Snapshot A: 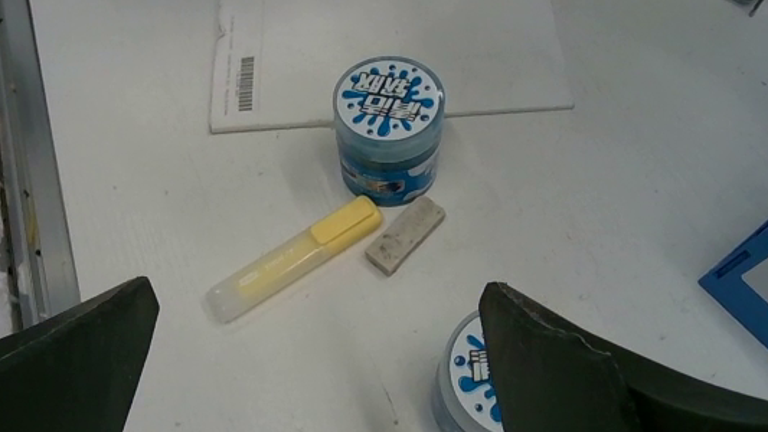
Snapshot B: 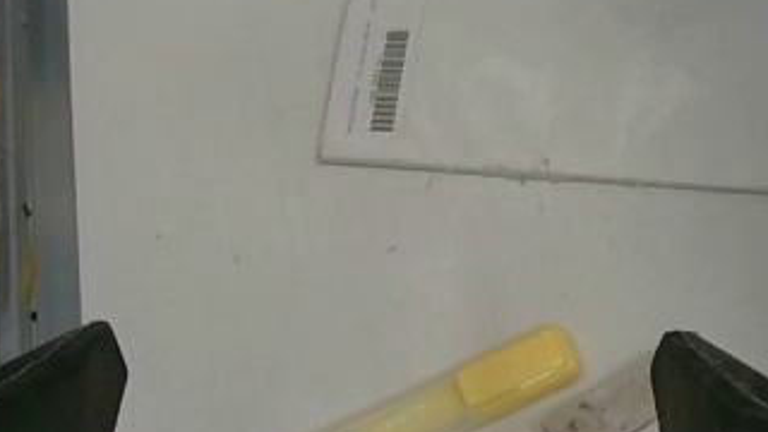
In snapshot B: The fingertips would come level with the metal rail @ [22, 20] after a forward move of 30.1 cm.
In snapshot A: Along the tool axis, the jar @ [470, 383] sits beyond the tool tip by 2.3 cm.
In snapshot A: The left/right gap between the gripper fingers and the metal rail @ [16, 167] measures 23.4 cm left.
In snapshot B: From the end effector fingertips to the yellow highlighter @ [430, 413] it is 20.1 cm.
